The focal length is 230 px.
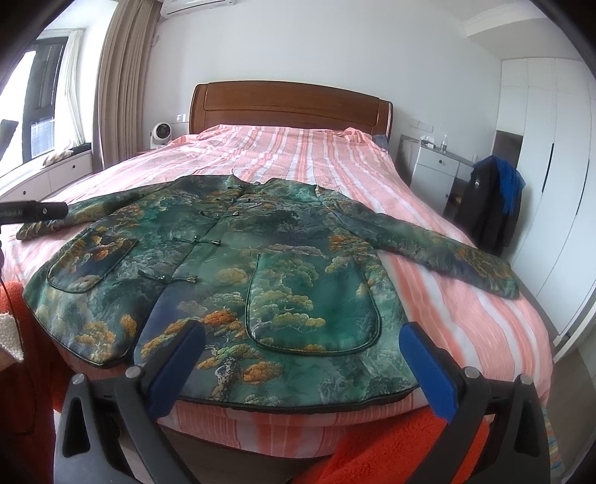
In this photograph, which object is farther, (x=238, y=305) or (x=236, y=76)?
(x=236, y=76)

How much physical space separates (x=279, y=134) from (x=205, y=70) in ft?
3.986

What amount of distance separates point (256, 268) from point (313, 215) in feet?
0.666

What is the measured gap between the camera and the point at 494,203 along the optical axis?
1312mm

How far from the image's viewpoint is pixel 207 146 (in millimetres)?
1294

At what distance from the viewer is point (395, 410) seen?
175 millimetres

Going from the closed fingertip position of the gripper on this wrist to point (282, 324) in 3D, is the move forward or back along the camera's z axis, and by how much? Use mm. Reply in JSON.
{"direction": "forward", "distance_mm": 79}

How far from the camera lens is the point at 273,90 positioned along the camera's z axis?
1625 mm

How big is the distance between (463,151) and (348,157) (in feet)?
5.171

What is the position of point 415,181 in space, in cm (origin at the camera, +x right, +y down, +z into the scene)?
(96.6, -63.2, 167.8)

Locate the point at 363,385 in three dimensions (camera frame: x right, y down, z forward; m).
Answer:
(0.052, 0.107, 0.164)

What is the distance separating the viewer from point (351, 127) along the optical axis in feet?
5.644

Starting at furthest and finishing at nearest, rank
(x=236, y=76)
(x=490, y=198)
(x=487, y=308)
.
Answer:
(x=236, y=76) → (x=490, y=198) → (x=487, y=308)

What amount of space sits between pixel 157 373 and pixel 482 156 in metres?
3.073

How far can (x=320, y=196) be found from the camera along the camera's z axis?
51.8 cm

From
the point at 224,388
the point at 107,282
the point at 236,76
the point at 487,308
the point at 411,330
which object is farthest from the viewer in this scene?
the point at 236,76

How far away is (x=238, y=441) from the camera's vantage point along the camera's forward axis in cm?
22.7

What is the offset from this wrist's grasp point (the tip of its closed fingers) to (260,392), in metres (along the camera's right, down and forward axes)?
(-0.032, 0.068, 0.023)

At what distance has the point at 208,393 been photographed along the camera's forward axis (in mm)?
142

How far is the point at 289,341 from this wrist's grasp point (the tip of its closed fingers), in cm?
7.8

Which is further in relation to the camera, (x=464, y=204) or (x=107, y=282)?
(x=464, y=204)

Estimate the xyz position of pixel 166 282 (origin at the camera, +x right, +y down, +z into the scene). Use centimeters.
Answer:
(-15.5, 3.0, 23.1)

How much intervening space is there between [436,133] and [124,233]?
2.586 m

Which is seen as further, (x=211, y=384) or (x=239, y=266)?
(x=239, y=266)

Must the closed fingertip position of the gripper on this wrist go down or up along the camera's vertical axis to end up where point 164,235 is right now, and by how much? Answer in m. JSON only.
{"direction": "up", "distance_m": 0.069}

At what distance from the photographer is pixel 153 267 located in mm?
246

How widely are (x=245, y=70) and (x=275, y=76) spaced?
12.08 inches
